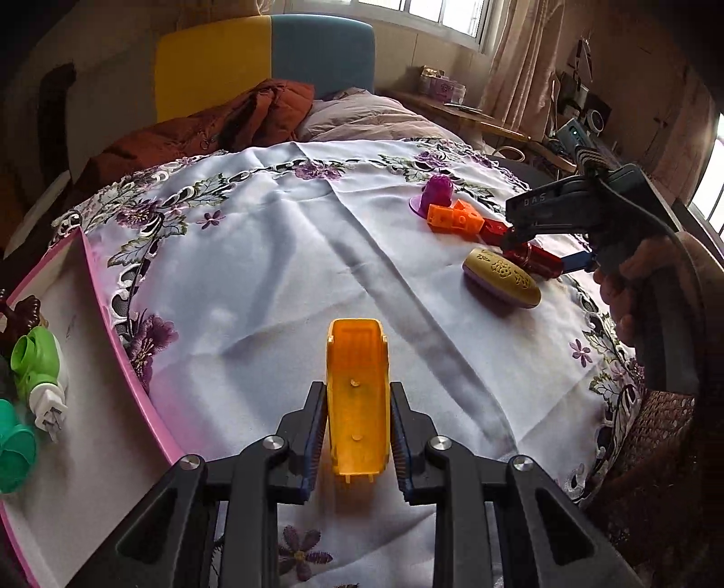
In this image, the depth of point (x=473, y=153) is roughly 48.8cm.
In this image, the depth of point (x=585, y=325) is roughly 20.8cm.
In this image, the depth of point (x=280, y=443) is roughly 7.3cm.
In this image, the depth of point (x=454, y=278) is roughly 22.1cm.
